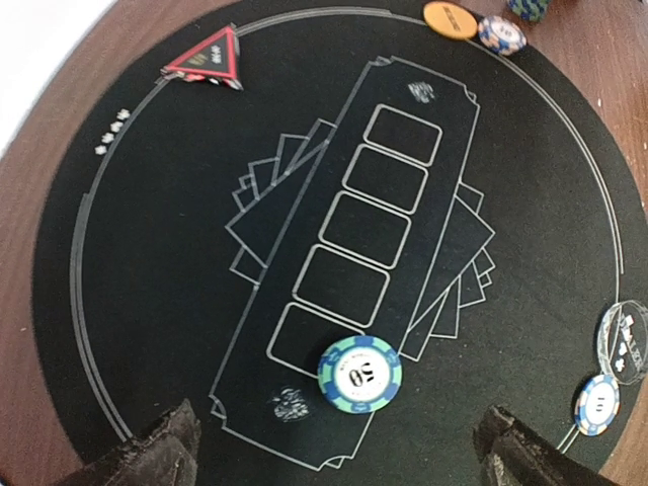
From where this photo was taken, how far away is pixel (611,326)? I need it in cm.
From where the picture was taken, pixel (611,326) is about 17.8 centimeters away.

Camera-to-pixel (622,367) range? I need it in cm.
Pixel (622,367) has a depth from the camera of 17.0 centimeters.

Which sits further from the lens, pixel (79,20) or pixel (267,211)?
Of the pair pixel (267,211) and pixel (79,20), the one farther out is pixel (79,20).

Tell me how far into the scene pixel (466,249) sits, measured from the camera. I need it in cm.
Pixel (466,249) lies at roughly 19.3 centimeters from the camera.

